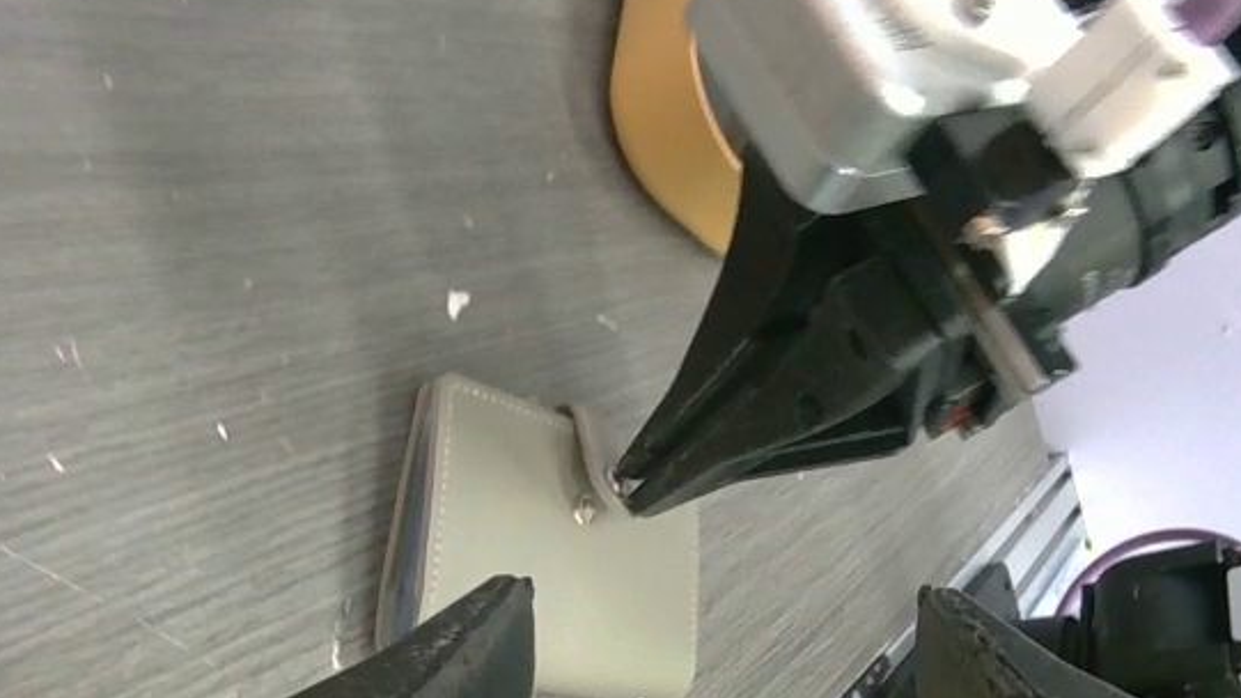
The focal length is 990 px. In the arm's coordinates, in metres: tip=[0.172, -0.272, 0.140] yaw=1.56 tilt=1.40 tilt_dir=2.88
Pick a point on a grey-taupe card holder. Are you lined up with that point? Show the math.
Grey-taupe card holder: pixel (492, 520)
Spot straight below the gripper: (254, 693)
Error right in the picture ≈ 0.040 m
Error up in the picture ≈ 0.048 m
Picture right, in the arm's axes = (cos(yaw), sin(yaw)) = (cos(1.56), sin(1.56)) = (0.011, 1.000)
Picture up, in the arm's axes = (-sin(yaw), cos(yaw)) = (-1.000, 0.011)
Move = error right * picture right + error up * picture up = 0.040 * (0.011, 1.000) + 0.048 * (-1.000, 0.011) = (-0.048, 0.041) m
Goal = tip + move = (0.172, -0.272) + (-0.048, 0.041) = (0.124, -0.231) m
Distance to move = sqrt((-0.048)^2 + 0.041^2) = 0.063 m
Lined up (within 0.02 m)? 0.063 >= 0.02, so no
